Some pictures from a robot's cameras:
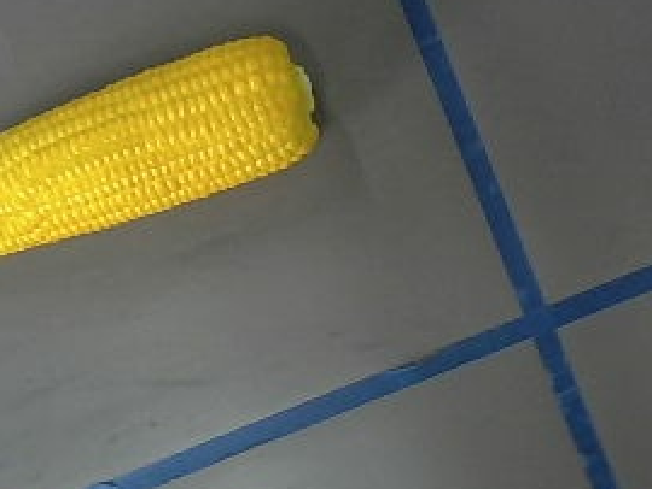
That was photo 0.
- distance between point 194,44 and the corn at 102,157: 0.07 m
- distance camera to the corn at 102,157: 0.41 m
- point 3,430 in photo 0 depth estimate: 0.46 m
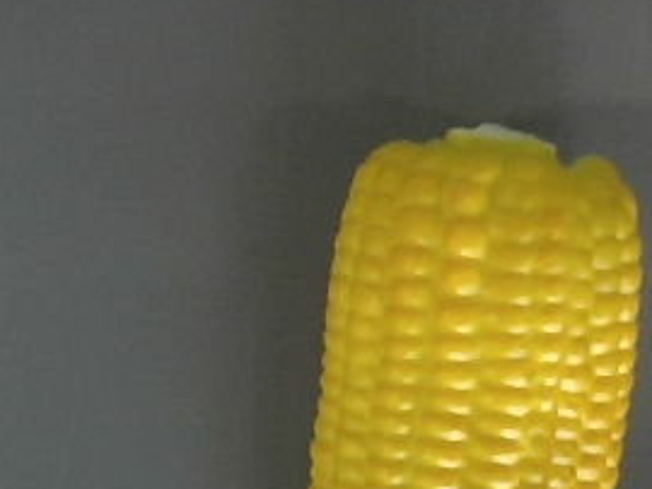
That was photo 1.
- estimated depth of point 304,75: 0.21 m
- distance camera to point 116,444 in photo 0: 0.46 m
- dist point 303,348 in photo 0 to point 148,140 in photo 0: 0.11 m
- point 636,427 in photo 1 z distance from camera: 0.21 m
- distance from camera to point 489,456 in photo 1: 0.17 m
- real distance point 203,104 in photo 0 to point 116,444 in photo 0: 0.15 m
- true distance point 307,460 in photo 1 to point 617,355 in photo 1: 0.07 m
